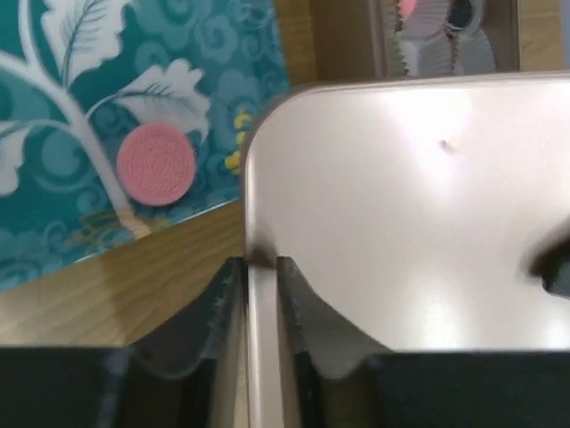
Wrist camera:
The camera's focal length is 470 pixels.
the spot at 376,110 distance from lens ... 14.2 centimeters
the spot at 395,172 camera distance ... 15.1 centimeters
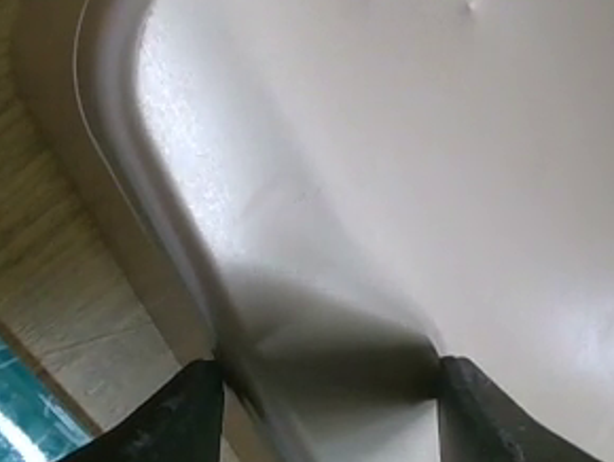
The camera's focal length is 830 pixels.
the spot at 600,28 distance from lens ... 15.1 centimeters
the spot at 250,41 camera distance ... 12.3 centimeters
